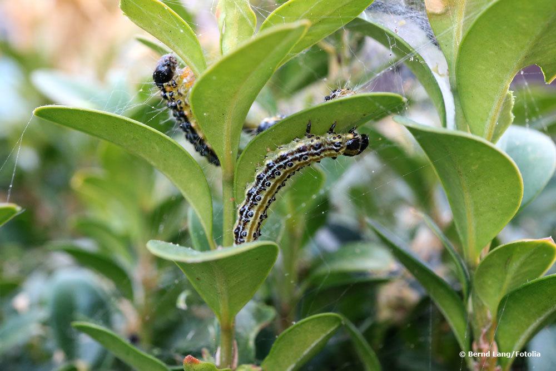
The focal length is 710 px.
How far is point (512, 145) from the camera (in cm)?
9.9
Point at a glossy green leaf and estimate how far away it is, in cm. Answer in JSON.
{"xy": [143, 149], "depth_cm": 8.3}
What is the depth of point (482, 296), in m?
0.088
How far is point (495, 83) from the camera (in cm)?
8.1
